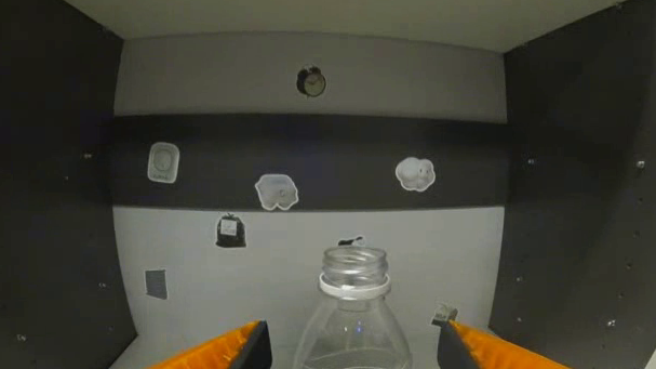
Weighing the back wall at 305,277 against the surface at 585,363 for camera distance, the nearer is the surface at 585,363.
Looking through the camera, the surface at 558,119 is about 28 cm away.
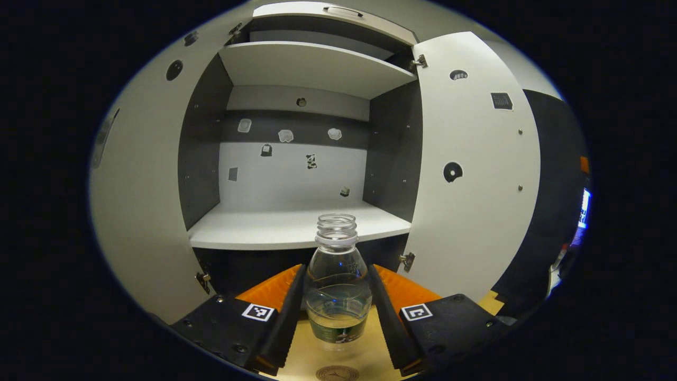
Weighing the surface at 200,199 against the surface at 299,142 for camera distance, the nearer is the surface at 200,199.
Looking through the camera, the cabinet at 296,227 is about 31 cm away.
